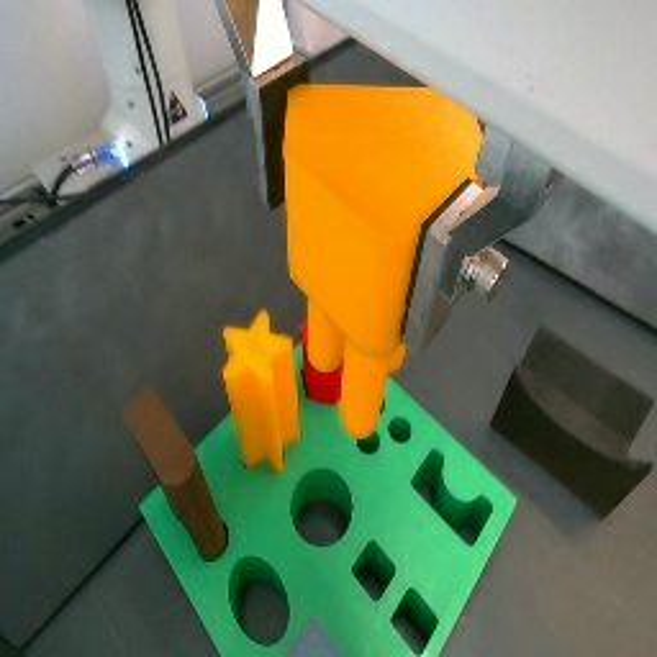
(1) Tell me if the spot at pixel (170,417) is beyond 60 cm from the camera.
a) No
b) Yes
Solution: a
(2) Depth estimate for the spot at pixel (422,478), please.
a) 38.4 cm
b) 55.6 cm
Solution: a
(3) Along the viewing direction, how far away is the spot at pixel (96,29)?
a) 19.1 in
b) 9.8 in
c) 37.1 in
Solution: a
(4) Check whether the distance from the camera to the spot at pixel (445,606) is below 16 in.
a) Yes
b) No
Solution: a
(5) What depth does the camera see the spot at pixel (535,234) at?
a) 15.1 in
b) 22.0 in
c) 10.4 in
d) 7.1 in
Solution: b
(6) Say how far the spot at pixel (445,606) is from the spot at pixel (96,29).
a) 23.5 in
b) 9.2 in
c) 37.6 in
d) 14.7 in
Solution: a
